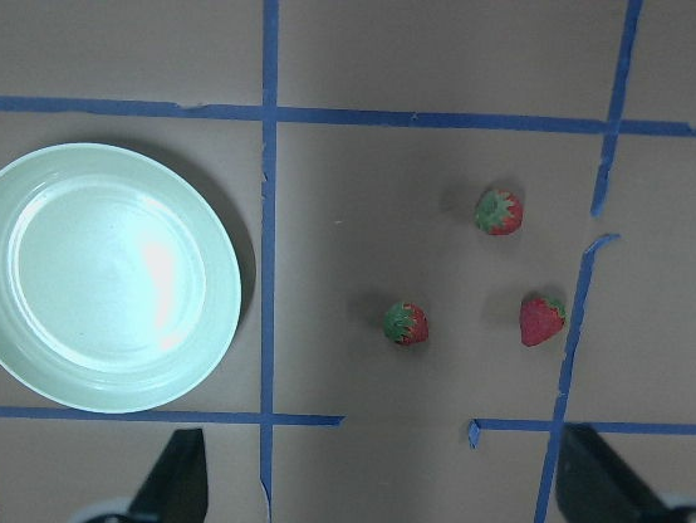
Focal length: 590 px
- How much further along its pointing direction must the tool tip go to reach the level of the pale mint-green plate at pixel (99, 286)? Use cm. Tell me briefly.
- 27 centimeters ahead.
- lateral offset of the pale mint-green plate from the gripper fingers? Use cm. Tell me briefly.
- Approximately 19 centimeters left.
